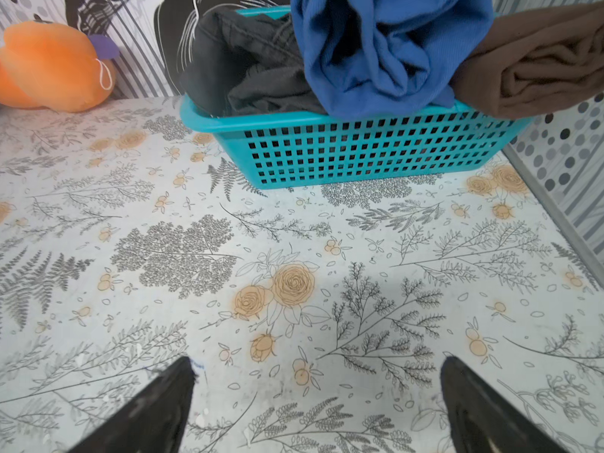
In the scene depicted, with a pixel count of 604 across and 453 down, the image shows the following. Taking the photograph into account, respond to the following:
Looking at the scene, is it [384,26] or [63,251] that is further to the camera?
[63,251]

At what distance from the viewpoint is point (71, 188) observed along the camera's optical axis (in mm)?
336

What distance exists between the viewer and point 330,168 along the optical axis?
278mm

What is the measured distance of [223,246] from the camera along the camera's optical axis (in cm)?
26.7

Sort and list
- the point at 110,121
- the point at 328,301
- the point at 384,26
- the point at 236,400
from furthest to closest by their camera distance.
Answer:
1. the point at 110,121
2. the point at 328,301
3. the point at 236,400
4. the point at 384,26

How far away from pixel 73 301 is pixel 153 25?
40.0 centimetres

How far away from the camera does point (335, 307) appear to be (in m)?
0.22

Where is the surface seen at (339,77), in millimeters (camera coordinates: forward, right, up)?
(185, 28, 102)

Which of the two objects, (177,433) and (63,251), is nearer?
(177,433)

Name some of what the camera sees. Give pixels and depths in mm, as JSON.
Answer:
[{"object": "pants", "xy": [381, 50], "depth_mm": 157}]

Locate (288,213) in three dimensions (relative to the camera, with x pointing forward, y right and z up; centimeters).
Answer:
(28.8, -1.5, 1.4)

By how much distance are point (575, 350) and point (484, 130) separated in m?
0.19

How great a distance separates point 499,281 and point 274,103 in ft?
0.82

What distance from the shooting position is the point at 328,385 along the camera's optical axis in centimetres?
19.0

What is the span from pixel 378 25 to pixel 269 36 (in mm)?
94

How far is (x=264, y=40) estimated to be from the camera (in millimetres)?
206

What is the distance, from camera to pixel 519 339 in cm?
19.4

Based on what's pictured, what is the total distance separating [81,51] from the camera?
1.254ft
